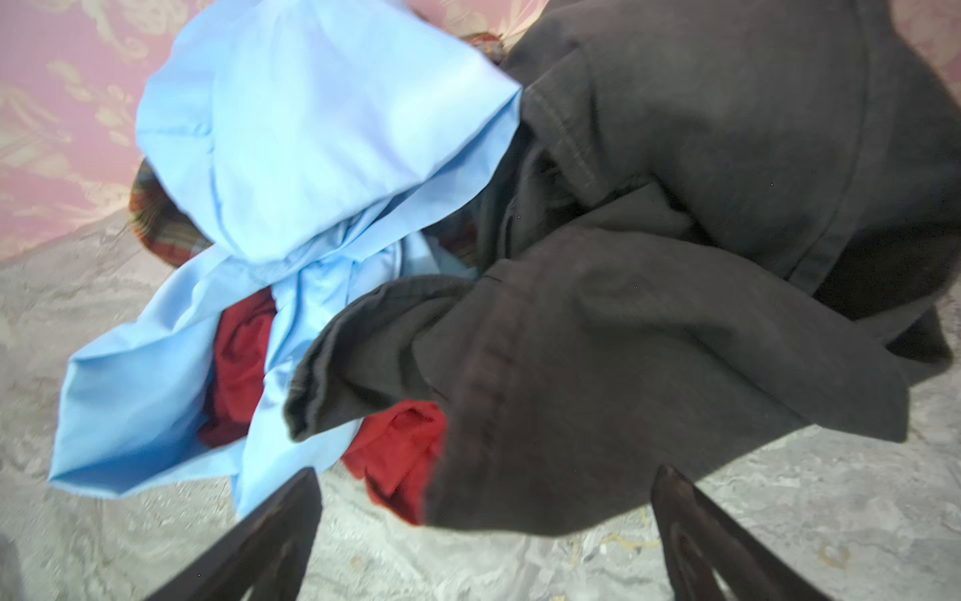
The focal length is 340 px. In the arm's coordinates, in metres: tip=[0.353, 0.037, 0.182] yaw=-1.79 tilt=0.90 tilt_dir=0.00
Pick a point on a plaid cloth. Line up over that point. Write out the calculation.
Plaid cloth: at (165, 230)
Spot straight below the gripper: (540, 460)
Error right in the picture ≈ -0.336 m
Error up in the picture ≈ 0.190 m
Picture right, in the arm's axes = (cos(yaw), sin(yaw)) = (cos(-1.79), sin(-1.79)) = (-0.217, -0.976)
Picture up, in the arm's axes = (-sin(yaw), cos(yaw)) = (0.976, -0.217)
Move = error right × picture right + error up × picture up = -0.336 × (-0.217, -0.976) + 0.190 × (0.976, -0.217) = (0.258, 0.287) m
Target = tip + move = (0.353, 0.037) + (0.258, 0.287) = (0.611, 0.324) m
Length of the move = √(0.258² + 0.287²) = 0.386 m
Lined up before moving (within 0.02 m)? 0.386 ≥ 0.02, so no
